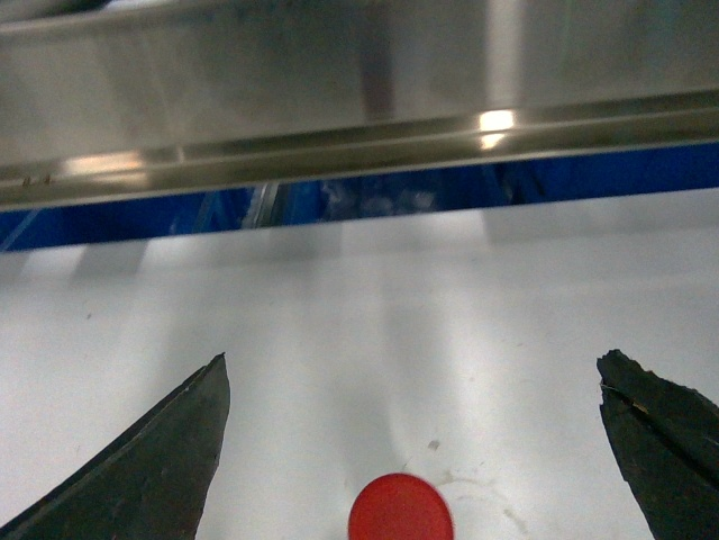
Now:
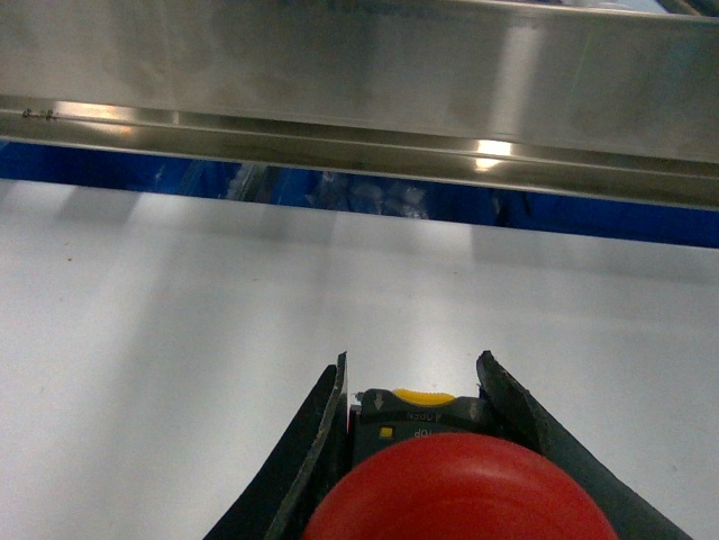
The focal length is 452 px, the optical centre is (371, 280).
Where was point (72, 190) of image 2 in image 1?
[84, 249]
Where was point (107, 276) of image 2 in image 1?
[126, 325]
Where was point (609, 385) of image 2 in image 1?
[659, 347]
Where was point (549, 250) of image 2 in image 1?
[567, 219]
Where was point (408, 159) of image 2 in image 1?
[400, 150]
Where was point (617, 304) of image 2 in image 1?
[650, 261]
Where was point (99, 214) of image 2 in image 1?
[111, 267]
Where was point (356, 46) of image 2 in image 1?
[324, 43]
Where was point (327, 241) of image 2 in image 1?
[337, 252]
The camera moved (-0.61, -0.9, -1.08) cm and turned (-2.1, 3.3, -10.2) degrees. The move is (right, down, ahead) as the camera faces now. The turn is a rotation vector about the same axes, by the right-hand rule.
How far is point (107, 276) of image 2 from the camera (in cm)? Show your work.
In image 1: (126, 325)
Lens distortion: small
Without the rotation = (126, 325) rotated by (2.1, -3.3, 10.2) degrees = (89, 262)
Disparity in x = 89 − 107 = -18 px
Pixels from centre = 89 − 371 = -282 px
Depth = (focal length × move right − pixels from centre × move ahead) / disparity = (452 × (-0.61) − (-282) × (-1.08)) / (-18) = (-275.72 − 304.56) / (-18) = -580.28 / (-18) = 32.2 cm
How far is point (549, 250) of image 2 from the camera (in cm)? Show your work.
In image 1: (567, 219)
Lens distortion: small
Without the rotation = (567, 219) rotated by (2.1, -3.3, 10.2) degrees = (547, 237)
Disparity in y = 237 − 250 = -13 px
Pixels from centre = 237 − 280 = -43 px
Depth = (focal length × move down − pixels from centre × move ahead) / disparity = (452 × (-0.9) − (-43) × (-1.08)) / (-13) = (-406.8 − 46.44) / (-13) = -453.24 / (-13) = 34.9 cm
